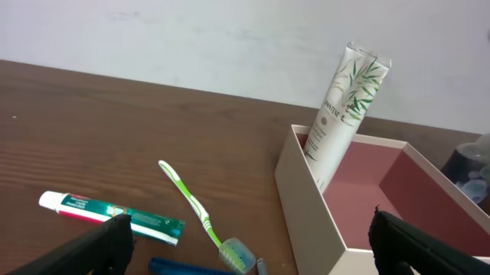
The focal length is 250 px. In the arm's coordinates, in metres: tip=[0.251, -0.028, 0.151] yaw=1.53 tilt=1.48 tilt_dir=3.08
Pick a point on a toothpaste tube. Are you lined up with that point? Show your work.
Toothpaste tube: pixel (161, 228)
Where the gripper would land if lowered vertically: below the image
Error right in the image ≈ -0.054 m
Error up in the image ≈ 0.108 m
Image right, in the arm's axes = (cos(yaw), sin(yaw)) = (cos(1.53), sin(1.53)) = (0.041, 0.999)
Image up, in the arm's axes = (-sin(yaw), cos(yaw)) = (-0.999, 0.041)
Move = error right * image right + error up * image up = -0.054 * (0.041, 0.999) + 0.108 * (-0.999, 0.041) = (-0.110, -0.050) m
Goal = tip + move = (0.251, -0.028) + (-0.110, -0.050) = (0.141, -0.078) m
Distance to move = sqrt((-0.110)^2 + (-0.050)^2) = 0.121 m
Lined up (within 0.02 m)? 0.121 >= 0.02, so no
